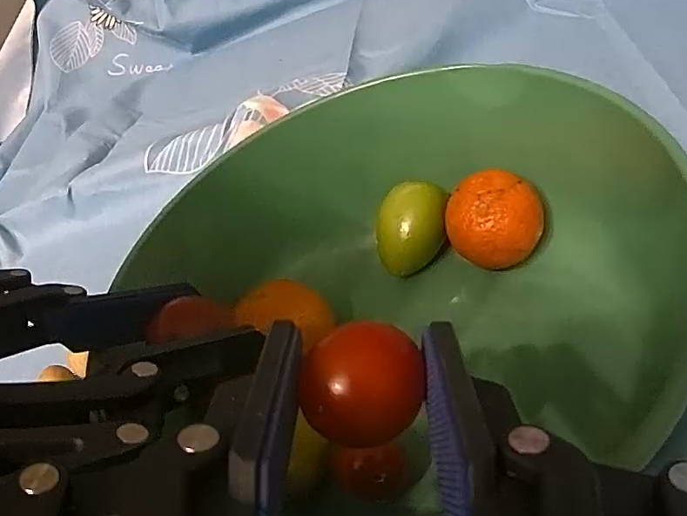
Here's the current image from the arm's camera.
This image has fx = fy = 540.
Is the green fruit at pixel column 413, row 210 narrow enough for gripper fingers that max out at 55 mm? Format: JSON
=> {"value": true}
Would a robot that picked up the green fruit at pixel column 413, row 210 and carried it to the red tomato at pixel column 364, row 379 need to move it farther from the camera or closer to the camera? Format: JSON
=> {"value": "closer"}
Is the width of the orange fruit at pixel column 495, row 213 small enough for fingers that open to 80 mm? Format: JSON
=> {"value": true}
